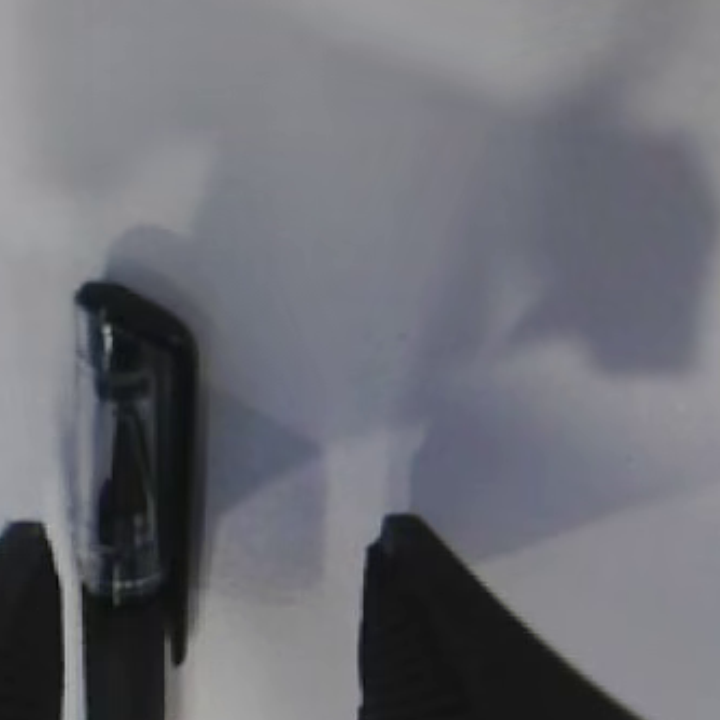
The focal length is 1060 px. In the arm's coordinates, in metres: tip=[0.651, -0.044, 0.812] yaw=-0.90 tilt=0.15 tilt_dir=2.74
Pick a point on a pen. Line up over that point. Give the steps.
Pen: pixel (126, 552)
Where the gripper would land: (210, 515)
Error right in the picture ≈ -0.010 m
Error up in the picture ≈ -0.003 m
Picture right, in the arm's axes = (cos(yaw), sin(yaw)) = (cos(-0.90), sin(-0.90)) = (0.622, -0.783)
Picture up, in the arm's axes = (-sin(yaw), cos(yaw)) = (0.783, 0.622)
Move = error right × picture right + error up × picture up = -0.010 × (0.622, -0.783) + (-0.003) × (0.783, 0.622) = (-0.009, 0.006) m
Goal = tip + move = (0.651, -0.044) + (-0.009, 0.006) = (0.642, -0.038) m
Distance to move = √((-0.009)² + 0.006²) = 0.011 m
Lined up already (within 0.02 m)? 0.011 < 0.02, so yes
